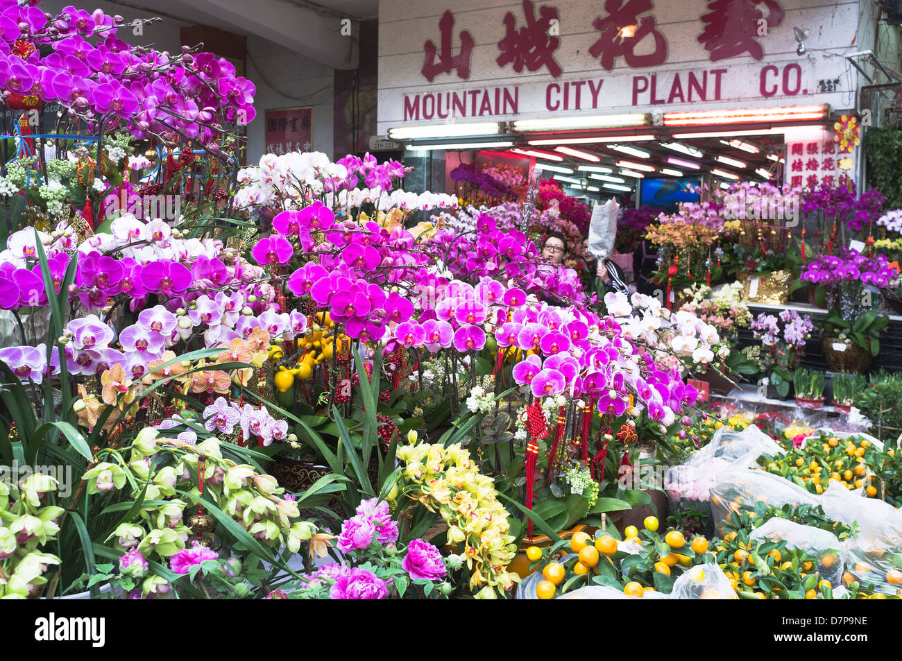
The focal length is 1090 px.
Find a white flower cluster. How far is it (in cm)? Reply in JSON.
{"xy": [393, 199], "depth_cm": 388.7}
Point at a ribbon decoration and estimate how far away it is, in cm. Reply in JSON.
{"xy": [531, 452], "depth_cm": 318.3}
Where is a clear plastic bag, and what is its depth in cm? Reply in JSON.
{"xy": [718, 462], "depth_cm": 366.3}
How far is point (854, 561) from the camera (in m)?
3.20
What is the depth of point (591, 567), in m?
3.07
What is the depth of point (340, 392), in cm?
345.1
